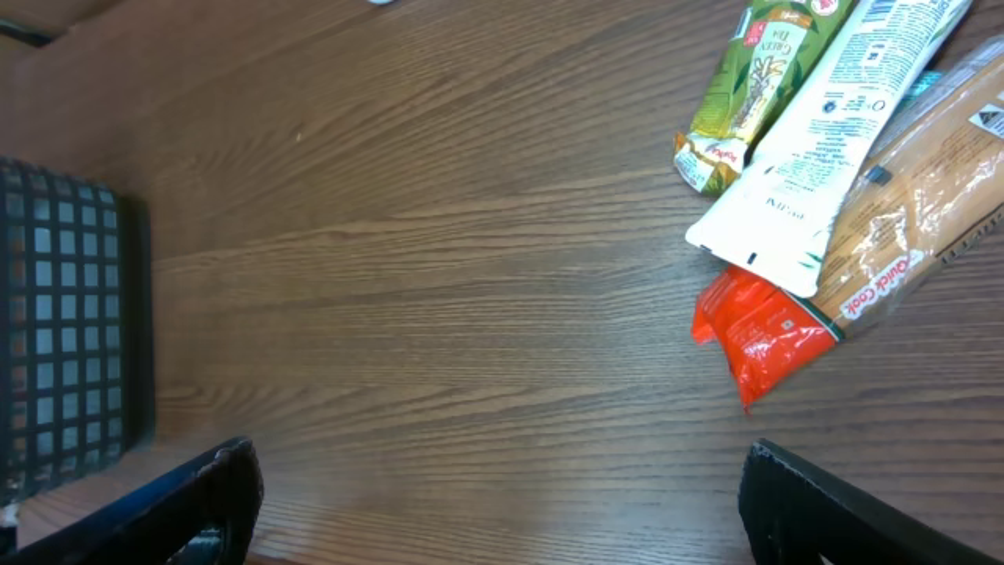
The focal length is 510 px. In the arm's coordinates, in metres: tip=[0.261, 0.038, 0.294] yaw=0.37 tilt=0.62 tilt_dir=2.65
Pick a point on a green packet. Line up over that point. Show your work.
Green packet: at (786, 32)
Where the gripper would land: (674, 339)
Error right in the image: about 0.071 m
Error up in the image: about 0.190 m
Image right, in the arm's axes = (cos(yaw), sin(yaw)) = (cos(0.37), sin(0.37)) = (0.932, 0.362)
Image up, in the arm's axes = (-sin(yaw), cos(yaw)) = (-0.362, 0.932)
Move = error right * image right + error up * image up = 0.071 * (0.932, 0.362) + 0.190 * (-0.362, 0.932) = (-0.003, 0.203) m
Goal = tip + move = (0.261, 0.038) + (-0.003, 0.203) = (0.258, 0.241) m
Length of the move = sqrt((-0.003)^2 + 0.203^2) = 0.203 m
Already lined up (within 0.02 m)? 0.203 >= 0.02, so no
